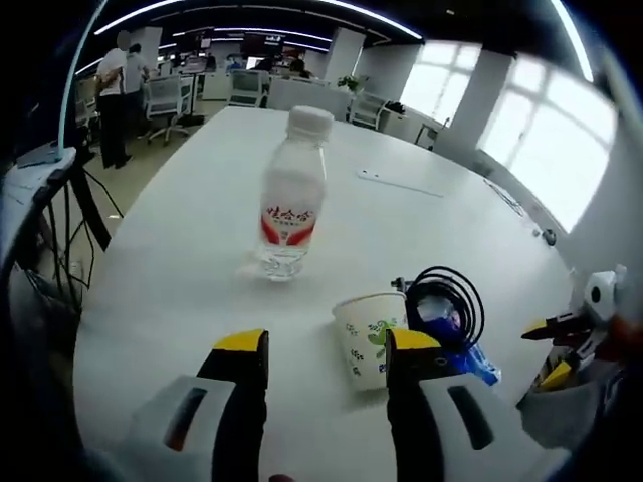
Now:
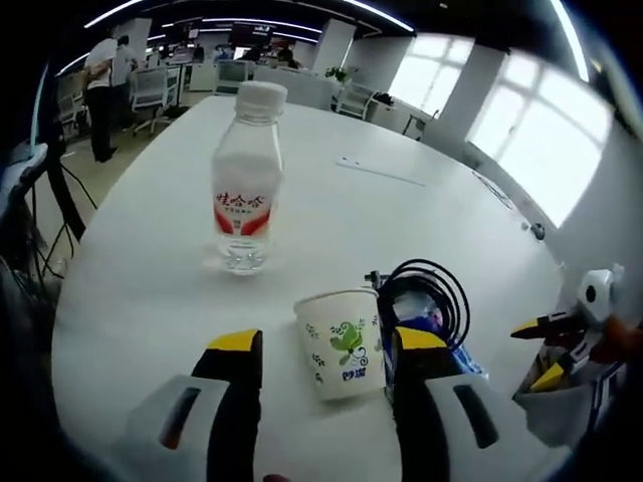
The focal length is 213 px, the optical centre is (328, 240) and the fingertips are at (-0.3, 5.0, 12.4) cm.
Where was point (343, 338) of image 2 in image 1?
[379, 335]
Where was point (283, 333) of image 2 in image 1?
[320, 333]
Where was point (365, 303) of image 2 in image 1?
[396, 305]
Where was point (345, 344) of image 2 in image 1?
[381, 340]
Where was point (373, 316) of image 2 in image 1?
[403, 316]
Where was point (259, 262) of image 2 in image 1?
[298, 269]
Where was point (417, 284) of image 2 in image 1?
[437, 289]
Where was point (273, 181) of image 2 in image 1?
[318, 197]
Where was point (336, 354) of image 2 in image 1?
[373, 349]
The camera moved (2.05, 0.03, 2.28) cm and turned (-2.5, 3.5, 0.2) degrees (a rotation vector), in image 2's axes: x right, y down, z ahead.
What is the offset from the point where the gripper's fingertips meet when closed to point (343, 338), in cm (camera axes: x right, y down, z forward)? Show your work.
Same point in image 1: (379, 335)
Lens distortion: too large to triangulate
Depth: about 13.6 cm
Right of the camera: about 1.0 cm
Down from the camera: about 6.9 cm
Offset = (right, down, depth) - fingertips = (1.0, 6.9, 13.6) - (-0.3, 5.0, 12.4) = (1.3, 1.9, 1.2) cm
Between the fingers? no
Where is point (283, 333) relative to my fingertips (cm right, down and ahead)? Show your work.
Same point in image 1: (320, 333)
Lens distortion: too large to triangulate
Depth: about 17.8 cm
Right of the camera: about -4.1 cm
Down from the camera: about 8.6 cm
Offset = (right, down, depth) - fingertips = (-4.1, 8.6, 17.8) - (-0.3, 5.0, 12.4) = (-3.8, 3.6, 5.4) cm
Between the fingers? no
